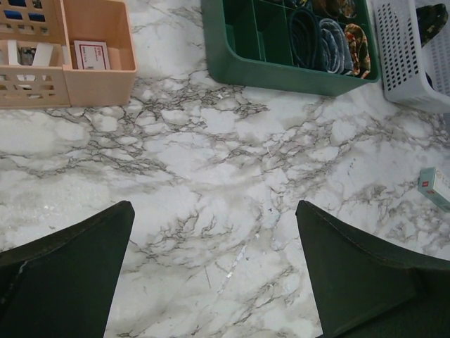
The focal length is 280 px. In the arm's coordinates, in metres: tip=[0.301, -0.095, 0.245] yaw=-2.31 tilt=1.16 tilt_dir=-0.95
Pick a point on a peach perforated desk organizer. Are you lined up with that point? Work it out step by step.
Peach perforated desk organizer: at (61, 84)
Spot straight below the gripper: (144, 225)
Offset right in the picture ~ -0.105 m
Offset up in the picture ~ 0.141 m
Picture right, in the arm's axes = (cos(yaw), sin(yaw)) = (cos(-2.31), sin(-2.31)) = (-0.674, -0.739)
Picture up, in the arm's axes = (-sin(yaw), cos(yaw)) = (0.739, -0.674)
Move = offset right * picture right + offset up * picture up = -0.105 * (-0.674, -0.739) + 0.141 * (0.739, -0.674) = (0.175, -0.017) m
Target = tip + move = (0.301, -0.095) + (0.175, -0.017) = (0.476, -0.112) m
Distance to move = sqrt(0.175**2 + (-0.017)**2) = 0.176 m
Lined up (within 0.02 m)? 0.176 >= 0.02, so no
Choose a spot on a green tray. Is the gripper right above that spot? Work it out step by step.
Green tray: at (249, 53)
Spot straight below the gripper: (144, 225)
Offset right in the picture ~ 0.130 m
Offset up in the picture ~ 0.261 m
Picture right, in the arm's axes = (cos(yaw), sin(yaw)) = (cos(-2.31), sin(-2.31)) = (-0.674, -0.739)
Picture up, in the arm's axes = (-sin(yaw), cos(yaw)) = (0.739, -0.674)
Move = offset right * picture right + offset up * picture up = 0.130 * (-0.674, -0.739) + 0.261 * (0.739, -0.674) = (0.105, -0.272) m
Target = tip + move = (0.301, -0.095) + (0.105, -0.272) = (0.406, -0.367) m
Distance to move = sqrt(0.105**2 + (-0.272)**2) = 0.292 m
Lined up (within 0.02 m)? 0.292 >= 0.02, so no
